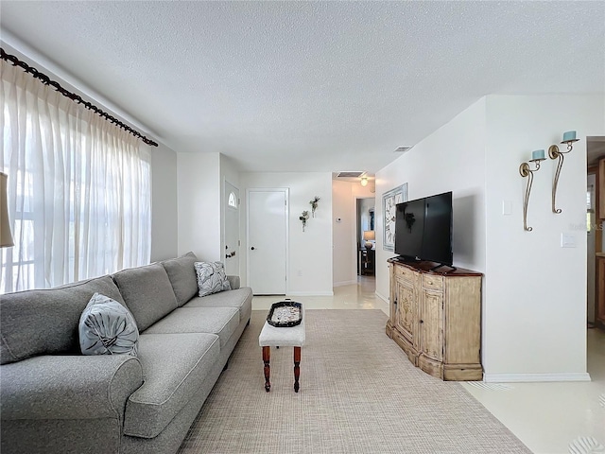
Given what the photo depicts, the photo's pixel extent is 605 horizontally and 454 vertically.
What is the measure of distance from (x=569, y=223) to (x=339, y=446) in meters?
2.51

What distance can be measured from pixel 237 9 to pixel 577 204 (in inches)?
116

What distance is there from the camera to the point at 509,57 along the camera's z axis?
1776 millimetres

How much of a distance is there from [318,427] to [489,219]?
6.77 ft

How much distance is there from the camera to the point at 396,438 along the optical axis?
1703mm

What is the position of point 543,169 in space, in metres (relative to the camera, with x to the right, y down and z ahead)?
(2.03, -0.48, 2.36)

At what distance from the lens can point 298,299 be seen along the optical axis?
5.11 metres

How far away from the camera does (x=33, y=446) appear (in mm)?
1204

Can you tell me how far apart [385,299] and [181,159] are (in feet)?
13.1

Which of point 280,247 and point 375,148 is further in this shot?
point 280,247

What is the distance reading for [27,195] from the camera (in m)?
1.71

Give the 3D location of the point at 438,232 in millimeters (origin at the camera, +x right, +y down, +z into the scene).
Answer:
(1242, 48, 2561)

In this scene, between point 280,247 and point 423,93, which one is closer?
point 423,93

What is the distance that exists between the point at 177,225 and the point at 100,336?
2710mm

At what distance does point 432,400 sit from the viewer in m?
2.08

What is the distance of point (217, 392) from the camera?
7.12ft

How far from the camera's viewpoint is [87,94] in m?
2.24

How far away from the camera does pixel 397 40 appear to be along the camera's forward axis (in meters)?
1.59

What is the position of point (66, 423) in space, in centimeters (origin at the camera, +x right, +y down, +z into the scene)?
(-103, 86, 122)

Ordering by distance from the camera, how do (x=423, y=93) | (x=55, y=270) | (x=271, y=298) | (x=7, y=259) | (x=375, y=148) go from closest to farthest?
1. (x=7, y=259)
2. (x=55, y=270)
3. (x=423, y=93)
4. (x=375, y=148)
5. (x=271, y=298)

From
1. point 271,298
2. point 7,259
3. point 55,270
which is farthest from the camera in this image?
point 271,298

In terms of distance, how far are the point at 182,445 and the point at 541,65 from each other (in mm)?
3322

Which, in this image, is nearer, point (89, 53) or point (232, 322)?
point (89, 53)
